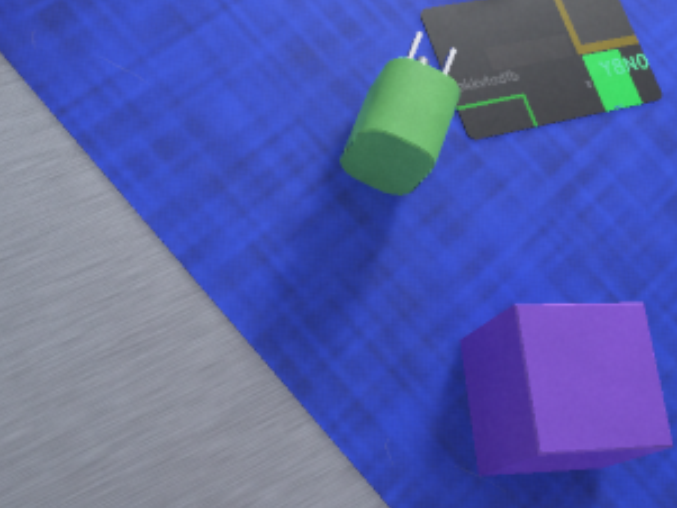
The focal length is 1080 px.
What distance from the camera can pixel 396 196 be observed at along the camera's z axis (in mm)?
366

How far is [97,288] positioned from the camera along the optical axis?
1.077 ft

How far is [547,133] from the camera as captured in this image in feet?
1.285

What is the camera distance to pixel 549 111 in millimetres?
394

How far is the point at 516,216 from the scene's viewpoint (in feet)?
1.236

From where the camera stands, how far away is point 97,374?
12.61 inches

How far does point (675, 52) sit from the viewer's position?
421 mm

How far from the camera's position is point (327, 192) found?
1.179ft
